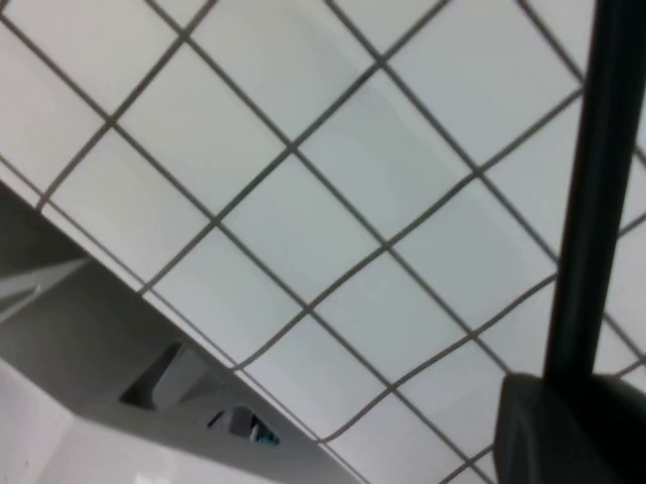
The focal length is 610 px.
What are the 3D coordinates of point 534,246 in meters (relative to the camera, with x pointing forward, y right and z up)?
(0.203, 0.070, 0.003)

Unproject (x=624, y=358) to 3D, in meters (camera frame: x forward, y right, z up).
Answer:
(0.232, 0.114, -0.039)

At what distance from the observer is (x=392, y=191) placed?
0.194 metres

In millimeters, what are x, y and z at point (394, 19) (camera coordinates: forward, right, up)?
(173, 20, 66)

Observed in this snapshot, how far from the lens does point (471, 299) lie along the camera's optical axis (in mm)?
211

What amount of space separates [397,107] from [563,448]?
0.119m

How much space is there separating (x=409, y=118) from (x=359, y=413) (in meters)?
0.110

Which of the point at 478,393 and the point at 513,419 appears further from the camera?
the point at 478,393

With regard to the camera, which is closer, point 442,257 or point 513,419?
point 513,419

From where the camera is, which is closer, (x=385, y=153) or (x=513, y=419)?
(x=513, y=419)

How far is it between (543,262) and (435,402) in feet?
0.213

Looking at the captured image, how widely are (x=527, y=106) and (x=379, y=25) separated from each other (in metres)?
0.050

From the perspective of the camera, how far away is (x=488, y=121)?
183 millimetres

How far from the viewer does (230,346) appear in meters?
0.216

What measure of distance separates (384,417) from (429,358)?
0.096 ft

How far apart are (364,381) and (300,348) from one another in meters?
0.027

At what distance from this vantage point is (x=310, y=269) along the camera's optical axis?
206 millimetres

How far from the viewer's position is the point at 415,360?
22.0 cm

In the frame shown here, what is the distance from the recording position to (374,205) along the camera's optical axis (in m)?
0.197

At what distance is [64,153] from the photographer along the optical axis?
0.189 meters

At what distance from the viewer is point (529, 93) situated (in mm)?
180
